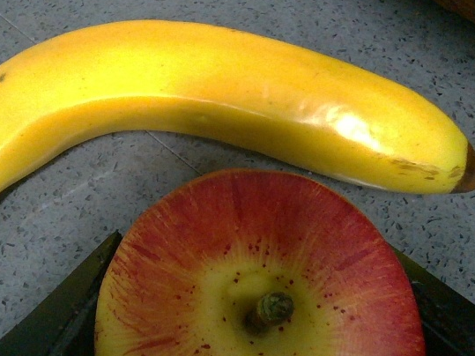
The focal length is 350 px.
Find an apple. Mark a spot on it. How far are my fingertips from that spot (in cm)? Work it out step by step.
Where the fingertips would meet: pixel (234, 236), depth ~ 10.2 cm
Apple: pixel (265, 281), depth ~ 6.5 cm
Forward = object depth - fingertip depth = 6.5 - 10.2 = -3.7 cm
Right of the fingertips ~ 0.3 cm
Down from the fingertips ~ 0.1 cm
Straight-line distance = sqrt(forward**2 + right**2 + down**2) = sqrt((-3.7)**2 + 0.3**2 + 0.1**2) = 3.7 cm
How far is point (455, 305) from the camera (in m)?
0.07
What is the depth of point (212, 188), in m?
0.07
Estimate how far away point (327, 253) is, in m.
0.07
